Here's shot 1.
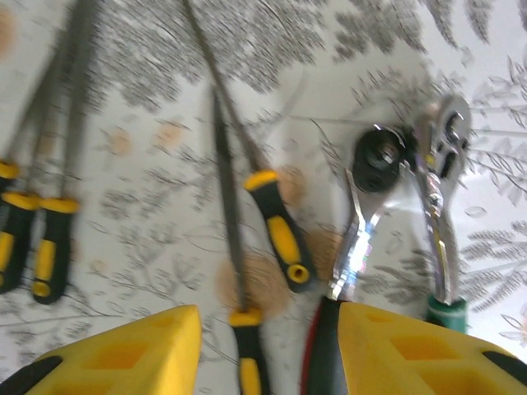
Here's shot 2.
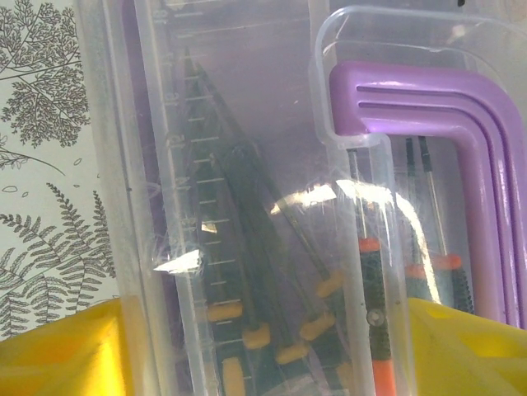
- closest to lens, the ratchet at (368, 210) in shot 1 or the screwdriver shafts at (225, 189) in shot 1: The ratchet
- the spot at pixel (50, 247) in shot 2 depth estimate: 19.8 centimeters
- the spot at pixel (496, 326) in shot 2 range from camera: 7.1 centimeters
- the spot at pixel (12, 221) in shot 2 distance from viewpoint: 19.6 centimeters
